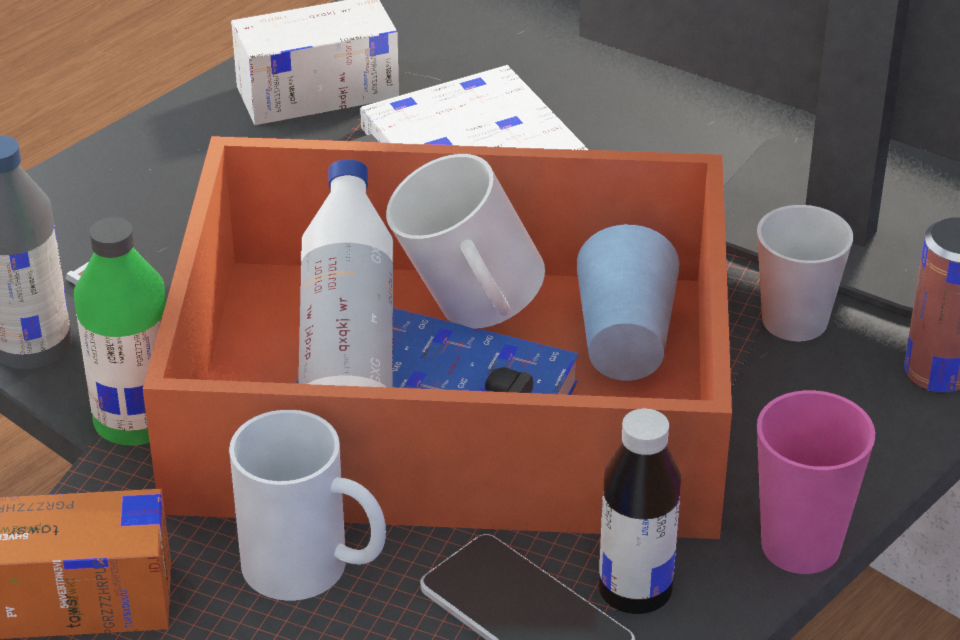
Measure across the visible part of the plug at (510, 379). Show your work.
Actual span: about 3.4 cm
Edge pixels: (486, 379), (532, 380)
Span in the image = sqrt((532 - 486)^2 + (380 - 379)^2) = 46 px
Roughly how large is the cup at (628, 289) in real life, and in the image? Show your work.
Actual span: about 12.4 cm
Edge pixels: (628, 225), (628, 380)
Span in the image = 380 - 225 = 155 px
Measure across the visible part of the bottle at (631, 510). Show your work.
Actual span: about 5.0 cm
Edge pixels: (602, 509), (678, 513)
Span in the image = sqrt((678 - 602)^2 + (513 - 509)^2) = 76 px
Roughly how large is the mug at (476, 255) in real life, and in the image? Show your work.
Actual span: about 13.3 cm
Edge pixels: (421, 167), (513, 315)
Span in the image = sqrt((513 - 421)^2 + (315 - 167)^2) = 174 px
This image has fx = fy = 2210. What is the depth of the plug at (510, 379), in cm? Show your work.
Depth = focal length * actual span / span in the image = 2210 * 3.4 / 46 = 163.3 cm
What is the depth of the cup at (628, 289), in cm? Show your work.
Depth = focal length * actual span / span in the image = 2210 * 12.4 / 155 = 176.8 cm
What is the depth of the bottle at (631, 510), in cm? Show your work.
Depth = focal length * actual span / span in the image = 2210 * 5.0 / 76 = 145.4 cm
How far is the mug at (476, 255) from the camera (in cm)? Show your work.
Depth = focal length * actual span / span in the image = 2210 * 13.3 / 174 = 168.9 cm
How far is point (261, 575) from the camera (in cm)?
150.8
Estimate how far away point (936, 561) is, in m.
2.435
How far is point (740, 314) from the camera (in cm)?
175.4
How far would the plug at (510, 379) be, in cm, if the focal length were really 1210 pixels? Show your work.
Depth = focal length * actual span / span in the image = 1210 * 3.4 / 46 = 89.4 cm
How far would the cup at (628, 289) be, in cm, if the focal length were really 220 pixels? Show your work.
Depth = focal length * actual span / span in the image = 220 * 12.4 / 155 = 17.6 cm
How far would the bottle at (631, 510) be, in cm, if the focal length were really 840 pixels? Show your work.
Depth = focal length * actual span / span in the image = 840 * 5.0 / 76 = 55.3 cm
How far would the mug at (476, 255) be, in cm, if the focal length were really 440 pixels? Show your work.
Depth = focal length * actual span / span in the image = 440 * 13.3 / 174 = 33.6 cm
